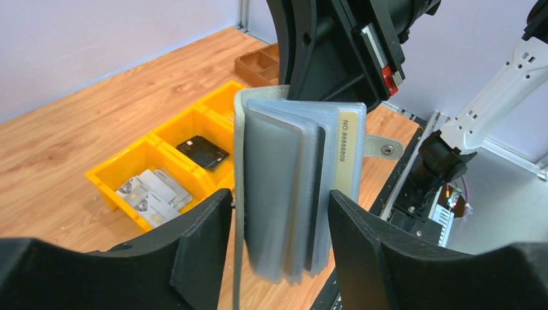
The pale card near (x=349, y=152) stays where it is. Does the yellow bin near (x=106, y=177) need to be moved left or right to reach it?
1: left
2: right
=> 2
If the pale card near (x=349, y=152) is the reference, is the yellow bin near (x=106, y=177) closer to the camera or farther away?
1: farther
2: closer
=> 1
